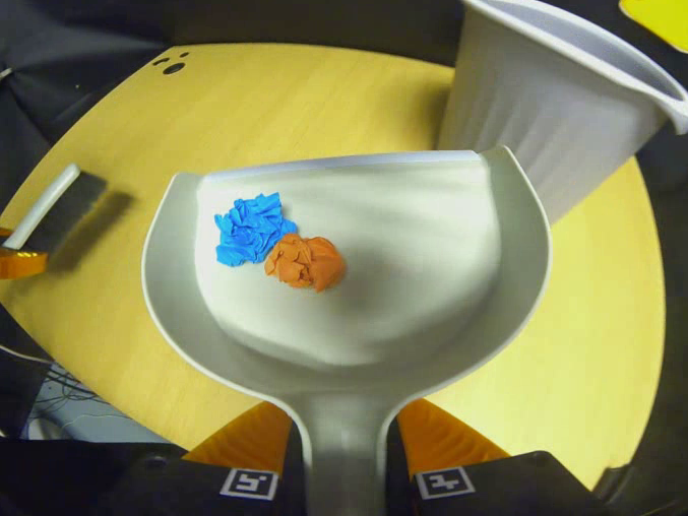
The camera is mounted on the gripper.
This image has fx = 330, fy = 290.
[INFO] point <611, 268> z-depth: 28.3 cm
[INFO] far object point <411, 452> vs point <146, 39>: point <146, 39>
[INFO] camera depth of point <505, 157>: 15.5 cm
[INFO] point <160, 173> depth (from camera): 36.6 cm
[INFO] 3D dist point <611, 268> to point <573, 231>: 7.2 cm
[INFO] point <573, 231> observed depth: 30.3 cm
